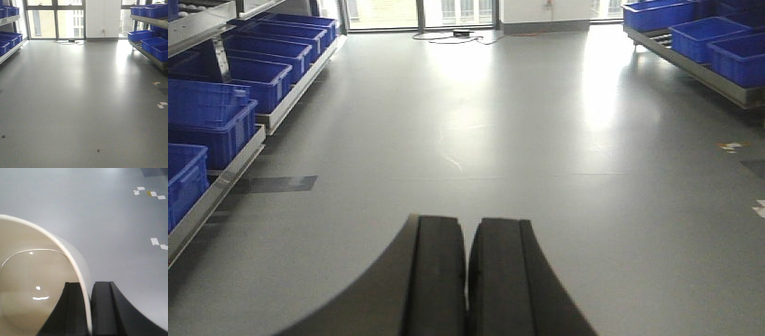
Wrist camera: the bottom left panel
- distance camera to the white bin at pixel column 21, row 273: 0.18 m
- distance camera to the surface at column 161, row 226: 1.44 m
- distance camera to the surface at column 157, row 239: 1.38 m
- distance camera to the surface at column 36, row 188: 1.17 m
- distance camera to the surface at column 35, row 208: 1.18 m
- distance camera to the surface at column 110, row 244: 1.32 m
